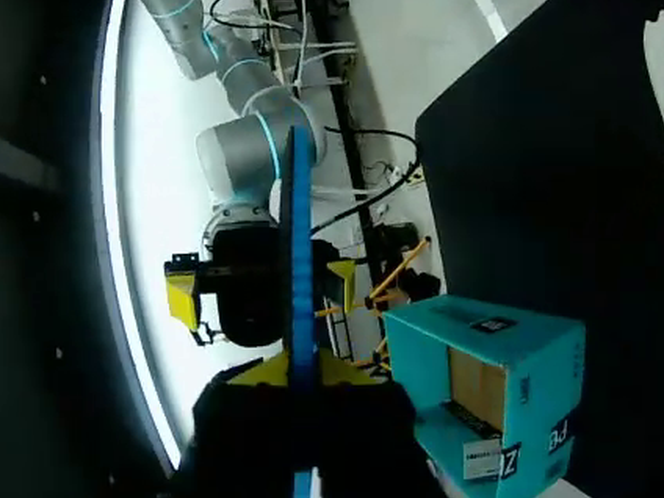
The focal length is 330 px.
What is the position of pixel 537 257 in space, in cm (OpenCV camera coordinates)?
(31.0, 1.6, 42.6)

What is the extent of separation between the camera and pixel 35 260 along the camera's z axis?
2.19 m

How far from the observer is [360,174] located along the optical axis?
10.903ft

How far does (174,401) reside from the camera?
115.30 inches

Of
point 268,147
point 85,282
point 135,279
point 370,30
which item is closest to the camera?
point 268,147

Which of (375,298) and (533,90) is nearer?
(533,90)

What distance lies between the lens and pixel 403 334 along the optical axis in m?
0.70

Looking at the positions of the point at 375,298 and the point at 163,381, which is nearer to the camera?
the point at 375,298

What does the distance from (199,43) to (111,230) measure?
2.75 meters

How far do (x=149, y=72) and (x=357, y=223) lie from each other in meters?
2.80

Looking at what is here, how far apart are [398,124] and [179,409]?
3442 millimetres

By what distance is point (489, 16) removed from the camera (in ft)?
3.62

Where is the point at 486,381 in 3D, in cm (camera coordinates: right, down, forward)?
(31.7, 26.9, 58.1)

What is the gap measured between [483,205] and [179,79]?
3448mm

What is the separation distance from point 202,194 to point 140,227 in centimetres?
72.3

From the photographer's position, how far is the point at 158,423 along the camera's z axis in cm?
258.6

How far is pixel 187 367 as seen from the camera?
292.6cm

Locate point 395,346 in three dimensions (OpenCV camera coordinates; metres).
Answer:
(0.142, 0.215, 0.698)

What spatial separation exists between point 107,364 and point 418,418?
311.6 centimetres

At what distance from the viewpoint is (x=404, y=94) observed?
2.10m

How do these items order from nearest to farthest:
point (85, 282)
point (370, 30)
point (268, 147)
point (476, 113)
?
point (268, 147)
point (476, 113)
point (370, 30)
point (85, 282)

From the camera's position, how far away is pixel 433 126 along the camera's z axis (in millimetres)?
635

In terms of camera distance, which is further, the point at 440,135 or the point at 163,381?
the point at 163,381
